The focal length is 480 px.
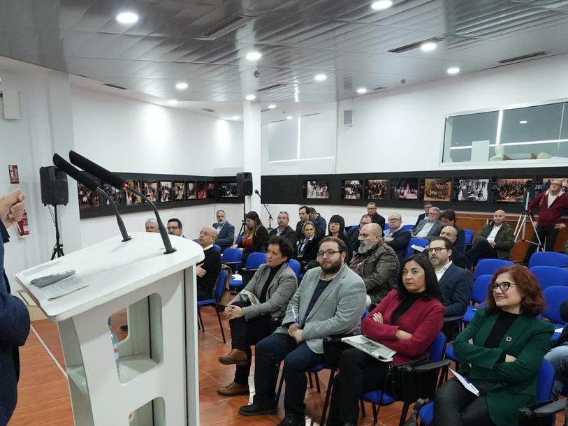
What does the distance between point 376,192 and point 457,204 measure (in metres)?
1.89

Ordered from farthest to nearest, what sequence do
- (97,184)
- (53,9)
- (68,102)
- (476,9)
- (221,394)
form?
(68,102)
(476,9)
(53,9)
(221,394)
(97,184)

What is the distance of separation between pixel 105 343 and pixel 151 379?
217mm

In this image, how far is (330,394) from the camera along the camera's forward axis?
306 cm

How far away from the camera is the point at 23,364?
171 inches

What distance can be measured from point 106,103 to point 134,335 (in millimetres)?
9286

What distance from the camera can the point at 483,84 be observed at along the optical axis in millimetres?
9640

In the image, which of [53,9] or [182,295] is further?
[53,9]

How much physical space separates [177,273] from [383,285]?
3.30 metres

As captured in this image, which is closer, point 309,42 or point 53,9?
point 53,9

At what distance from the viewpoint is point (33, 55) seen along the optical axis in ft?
21.3

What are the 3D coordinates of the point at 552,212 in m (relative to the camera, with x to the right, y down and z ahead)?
(4.04, 0.14, 8.19)

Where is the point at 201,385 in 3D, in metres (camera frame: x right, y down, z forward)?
(-0.77, 1.58, 4.09)

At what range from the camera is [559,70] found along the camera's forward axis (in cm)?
877

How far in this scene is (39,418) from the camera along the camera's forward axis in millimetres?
3216

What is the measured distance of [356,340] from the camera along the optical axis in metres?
3.05

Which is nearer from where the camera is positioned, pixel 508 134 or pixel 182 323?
pixel 182 323

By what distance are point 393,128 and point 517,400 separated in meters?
8.96

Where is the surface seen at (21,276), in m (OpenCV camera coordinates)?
(-0.82, 0.20, 1.38)

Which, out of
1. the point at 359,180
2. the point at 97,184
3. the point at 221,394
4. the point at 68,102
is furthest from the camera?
the point at 359,180

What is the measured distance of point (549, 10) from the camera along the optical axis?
20.1 ft

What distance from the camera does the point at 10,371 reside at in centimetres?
111

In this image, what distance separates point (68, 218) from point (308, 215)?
13.6 feet
